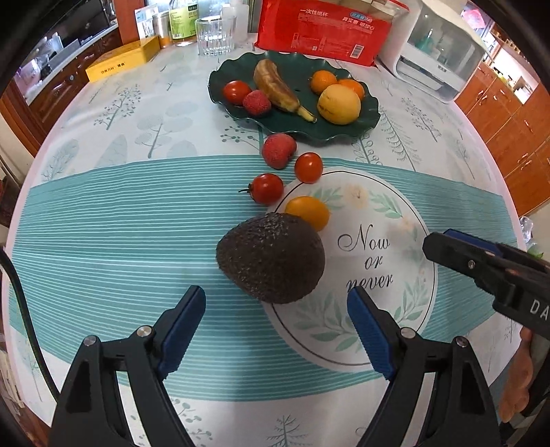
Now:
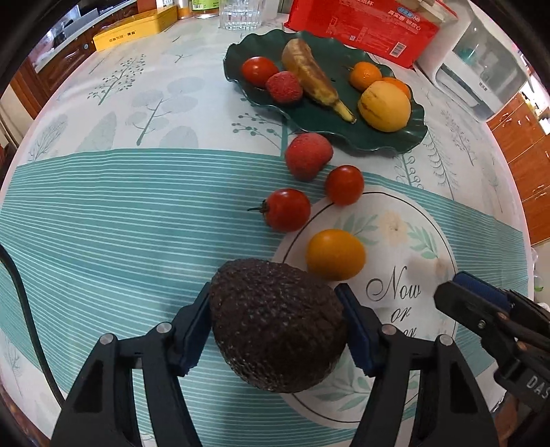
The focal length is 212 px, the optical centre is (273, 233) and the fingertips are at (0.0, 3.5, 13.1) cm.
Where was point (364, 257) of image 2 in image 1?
[331, 217]
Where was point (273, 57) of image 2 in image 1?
[247, 78]
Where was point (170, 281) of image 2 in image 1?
[185, 250]
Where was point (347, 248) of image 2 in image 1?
[315, 207]
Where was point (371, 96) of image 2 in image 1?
[325, 98]
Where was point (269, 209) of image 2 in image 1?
[253, 188]
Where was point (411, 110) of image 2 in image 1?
[363, 103]
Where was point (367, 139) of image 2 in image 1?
[328, 132]
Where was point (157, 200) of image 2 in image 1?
[171, 195]
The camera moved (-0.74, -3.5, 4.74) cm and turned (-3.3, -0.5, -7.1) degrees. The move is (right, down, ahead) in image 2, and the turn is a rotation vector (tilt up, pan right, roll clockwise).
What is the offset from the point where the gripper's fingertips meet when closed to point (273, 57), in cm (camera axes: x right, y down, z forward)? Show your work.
Match in image 1: (247, 78)
Lens distortion: too large to triangulate
Depth by eye ~ 19.0 cm
Right of the camera ~ 0.0 cm
Down from the camera ~ -21.2 cm
Offset = (right, down, depth) - fingertips = (0.0, -21.2, 19.0) - (0.0, 3.5, 13.1) = (0.0, -24.7, 5.9) cm
Between the fingers? no
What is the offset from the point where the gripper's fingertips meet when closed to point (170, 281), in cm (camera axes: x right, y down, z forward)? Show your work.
Match in image 1: (185, 250)
Lens distortion: too large to triangulate
Depth by eye ~ 12.0 cm
Right of the camera ~ -6.5 cm
Down from the camera ~ 3.1 cm
Offset = (right, down, depth) - fingertips = (-6.5, 3.1, 12.0) - (0.0, 3.5, 13.1) = (-6.5, -0.4, -1.1) cm
Between the fingers? no
